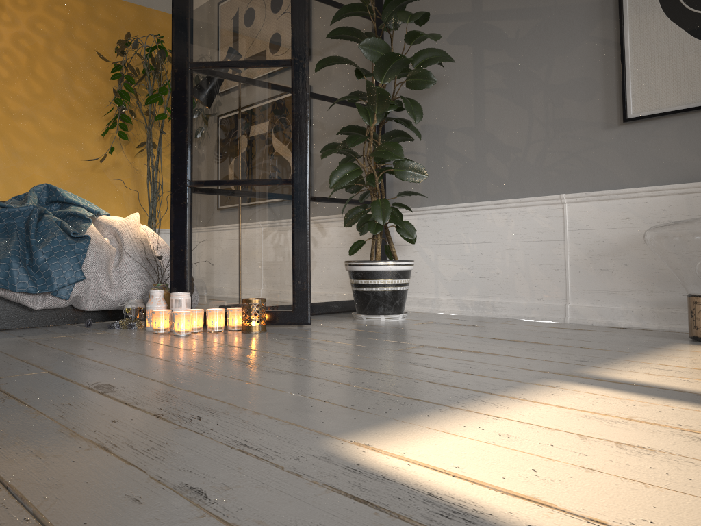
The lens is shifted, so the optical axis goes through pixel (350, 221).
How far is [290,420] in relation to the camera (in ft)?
3.79

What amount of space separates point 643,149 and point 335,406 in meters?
1.98

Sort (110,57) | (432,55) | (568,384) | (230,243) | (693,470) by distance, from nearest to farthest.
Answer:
(693,470) < (568,384) < (230,243) < (432,55) < (110,57)

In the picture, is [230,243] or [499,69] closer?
[230,243]

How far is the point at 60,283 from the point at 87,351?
780 mm

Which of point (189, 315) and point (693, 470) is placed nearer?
point (693, 470)

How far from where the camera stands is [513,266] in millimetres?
3049

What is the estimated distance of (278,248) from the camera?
9.03ft

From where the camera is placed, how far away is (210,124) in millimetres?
2805

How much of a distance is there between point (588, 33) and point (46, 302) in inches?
109

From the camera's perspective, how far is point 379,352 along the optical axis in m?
1.98

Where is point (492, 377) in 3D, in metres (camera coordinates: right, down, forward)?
(0.36, 0.40, 1.56)

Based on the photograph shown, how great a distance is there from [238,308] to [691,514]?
214 centimetres

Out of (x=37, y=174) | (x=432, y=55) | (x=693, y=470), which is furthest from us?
(x=37, y=174)

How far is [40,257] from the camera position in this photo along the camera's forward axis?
273 centimetres

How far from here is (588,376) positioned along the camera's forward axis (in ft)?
5.07

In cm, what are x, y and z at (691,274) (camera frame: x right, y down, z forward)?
(118, 18, 210)

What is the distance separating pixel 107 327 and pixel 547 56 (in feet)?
8.11

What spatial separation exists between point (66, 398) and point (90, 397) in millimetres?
49

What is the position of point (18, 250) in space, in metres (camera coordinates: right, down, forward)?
(-1.49, 0.13, 2.72)

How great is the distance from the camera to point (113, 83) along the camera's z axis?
17.4 ft

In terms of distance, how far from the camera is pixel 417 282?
3.51 metres

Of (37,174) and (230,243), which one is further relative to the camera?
(37,174)
